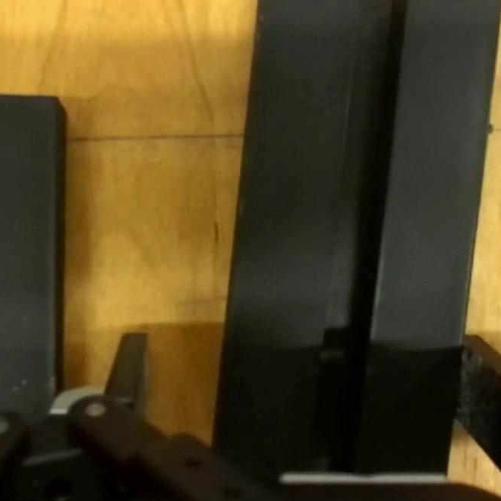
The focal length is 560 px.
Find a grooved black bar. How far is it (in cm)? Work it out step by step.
Position in the image: (449, 25)
Edges: (383, 230), (473, 240)
Size in the image = √((473 − 383)² + (240 − 230)²) = 91 px
True size ≈ 2.5 cm
Distance from the camera = focal length × true size / size in the image = 560 × 2.5 / 91 = 15.4 cm
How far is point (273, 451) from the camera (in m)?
0.147
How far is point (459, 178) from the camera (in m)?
0.146
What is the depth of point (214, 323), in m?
0.163
